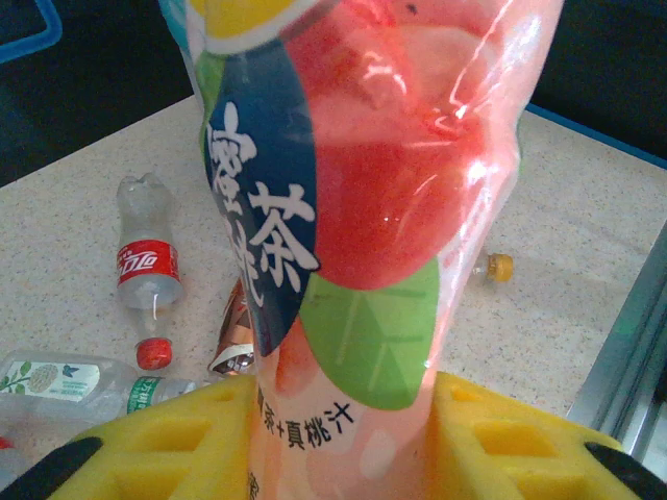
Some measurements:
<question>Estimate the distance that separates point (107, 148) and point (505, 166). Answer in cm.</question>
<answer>About 67.1 cm, straight-line.</answer>
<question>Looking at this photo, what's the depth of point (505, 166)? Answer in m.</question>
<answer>About 0.057 m.</answer>
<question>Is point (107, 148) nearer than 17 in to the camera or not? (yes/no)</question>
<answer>no</answer>
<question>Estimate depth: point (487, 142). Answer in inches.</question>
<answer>2.1 in.</answer>
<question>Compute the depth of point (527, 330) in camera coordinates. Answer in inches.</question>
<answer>17.0 in from the camera.</answer>
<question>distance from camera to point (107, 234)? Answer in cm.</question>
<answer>Depth: 50.1 cm.</answer>
